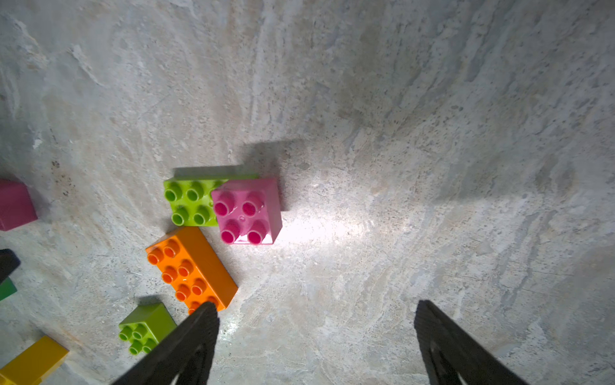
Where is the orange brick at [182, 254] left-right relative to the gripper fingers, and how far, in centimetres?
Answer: 9.3 cm to the left.
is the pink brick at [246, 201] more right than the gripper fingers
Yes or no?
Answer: No.
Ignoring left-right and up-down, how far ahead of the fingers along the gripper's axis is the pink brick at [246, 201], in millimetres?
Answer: 37 mm.
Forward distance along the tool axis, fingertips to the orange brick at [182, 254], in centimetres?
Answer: 5.4 cm.
